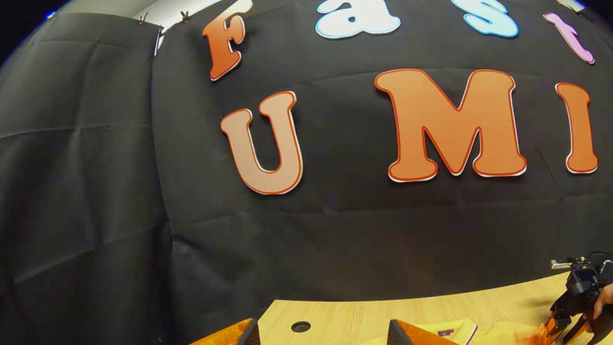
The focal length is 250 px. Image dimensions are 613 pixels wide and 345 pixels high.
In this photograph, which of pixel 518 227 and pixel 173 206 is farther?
pixel 173 206

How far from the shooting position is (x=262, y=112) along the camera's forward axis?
632 millimetres

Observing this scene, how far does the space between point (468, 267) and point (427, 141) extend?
0.395 meters

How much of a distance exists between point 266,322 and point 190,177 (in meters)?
0.551

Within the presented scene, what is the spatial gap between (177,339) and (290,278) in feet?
1.775

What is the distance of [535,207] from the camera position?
0.433m

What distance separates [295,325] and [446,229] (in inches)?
19.39

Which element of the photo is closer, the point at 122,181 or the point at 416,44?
the point at 416,44

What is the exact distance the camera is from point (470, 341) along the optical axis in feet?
0.958

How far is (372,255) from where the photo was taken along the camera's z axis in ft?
1.909

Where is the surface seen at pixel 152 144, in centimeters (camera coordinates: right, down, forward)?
(-56.2, -14.4, 78.4)

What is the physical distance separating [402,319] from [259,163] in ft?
1.993

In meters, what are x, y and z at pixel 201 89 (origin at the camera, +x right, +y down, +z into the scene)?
(-0.333, -0.316, 0.712)

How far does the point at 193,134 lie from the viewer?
2.394 feet

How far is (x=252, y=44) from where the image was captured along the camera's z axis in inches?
24.98

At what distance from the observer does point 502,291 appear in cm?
46.2

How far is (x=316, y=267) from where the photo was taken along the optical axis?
63.1cm

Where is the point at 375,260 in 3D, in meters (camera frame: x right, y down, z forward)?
(0.178, 0.254, 0.581)

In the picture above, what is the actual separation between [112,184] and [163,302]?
0.483 m

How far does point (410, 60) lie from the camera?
0.509 metres

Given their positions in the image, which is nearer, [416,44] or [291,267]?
[416,44]
